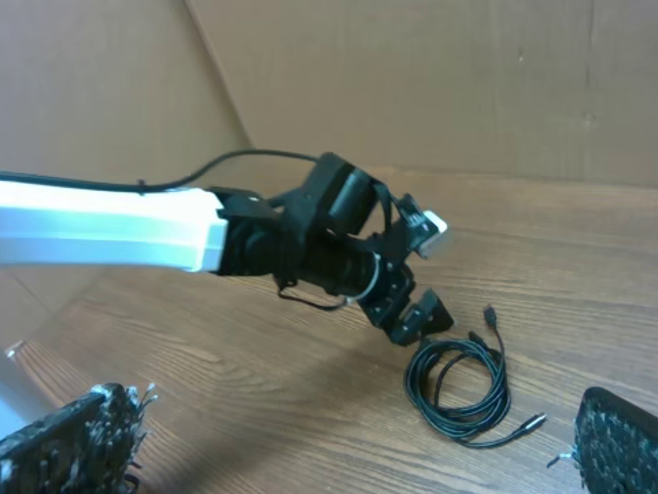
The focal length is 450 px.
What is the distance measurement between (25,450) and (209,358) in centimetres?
69.1

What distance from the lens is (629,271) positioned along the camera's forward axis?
58.2 centimetres

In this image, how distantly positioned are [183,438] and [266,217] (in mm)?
399

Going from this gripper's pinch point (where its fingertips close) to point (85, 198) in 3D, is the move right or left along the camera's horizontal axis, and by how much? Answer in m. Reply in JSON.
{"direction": "left", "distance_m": 0.181}

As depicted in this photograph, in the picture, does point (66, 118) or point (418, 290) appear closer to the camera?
point (418, 290)

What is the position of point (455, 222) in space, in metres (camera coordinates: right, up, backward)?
(0.225, 0.042, -0.772)

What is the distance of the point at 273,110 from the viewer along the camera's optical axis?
3.575ft

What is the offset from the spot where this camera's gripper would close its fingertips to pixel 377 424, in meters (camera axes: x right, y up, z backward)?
(0.054, -0.185, -0.451)

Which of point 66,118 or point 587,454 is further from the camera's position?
point 66,118

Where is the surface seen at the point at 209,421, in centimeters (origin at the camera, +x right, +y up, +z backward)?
(-16.7, -24.5, -63.6)

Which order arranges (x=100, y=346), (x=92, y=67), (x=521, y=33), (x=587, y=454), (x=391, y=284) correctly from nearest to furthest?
(x=587, y=454)
(x=391, y=284)
(x=521, y=33)
(x=100, y=346)
(x=92, y=67)

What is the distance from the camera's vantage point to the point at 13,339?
91.7cm

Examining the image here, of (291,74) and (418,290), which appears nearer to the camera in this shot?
(418,290)

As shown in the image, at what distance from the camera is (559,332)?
1.809ft

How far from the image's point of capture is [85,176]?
987mm

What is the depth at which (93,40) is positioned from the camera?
0.962 meters

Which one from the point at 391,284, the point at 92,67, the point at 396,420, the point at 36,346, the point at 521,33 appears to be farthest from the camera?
the point at 92,67

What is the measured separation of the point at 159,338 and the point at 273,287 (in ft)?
0.708

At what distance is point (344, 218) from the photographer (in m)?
0.417

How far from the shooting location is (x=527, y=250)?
26.44 inches

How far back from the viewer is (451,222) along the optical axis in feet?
2.542

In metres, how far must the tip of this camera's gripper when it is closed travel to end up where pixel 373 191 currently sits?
0.335

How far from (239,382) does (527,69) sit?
658 millimetres

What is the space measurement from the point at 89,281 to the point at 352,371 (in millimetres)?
693

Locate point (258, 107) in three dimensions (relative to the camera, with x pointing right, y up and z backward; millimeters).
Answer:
(-173, 345, -1116)

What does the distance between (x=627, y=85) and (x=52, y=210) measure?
2.366ft

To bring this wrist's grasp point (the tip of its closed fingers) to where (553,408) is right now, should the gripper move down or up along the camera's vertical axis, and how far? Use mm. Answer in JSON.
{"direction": "down", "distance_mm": 149}
